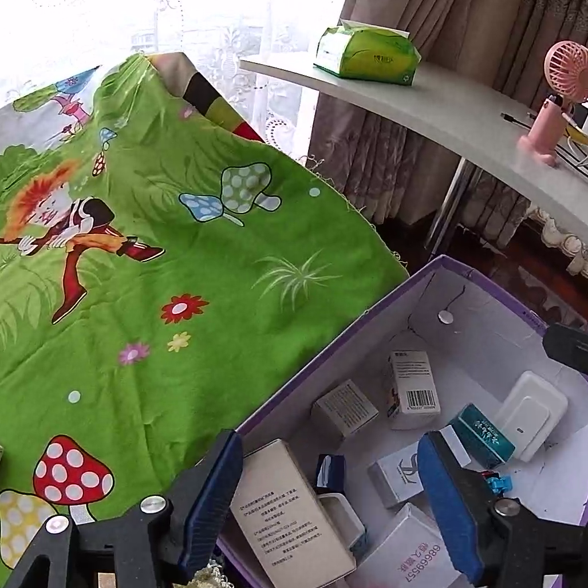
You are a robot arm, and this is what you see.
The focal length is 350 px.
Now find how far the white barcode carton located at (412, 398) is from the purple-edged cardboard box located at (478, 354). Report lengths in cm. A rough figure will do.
It's about 11 cm.
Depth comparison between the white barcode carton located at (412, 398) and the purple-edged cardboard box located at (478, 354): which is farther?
Probably the purple-edged cardboard box.
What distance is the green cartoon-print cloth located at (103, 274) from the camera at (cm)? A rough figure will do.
26 cm from the camera.
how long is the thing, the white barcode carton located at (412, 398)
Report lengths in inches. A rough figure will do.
3 in, roughly.
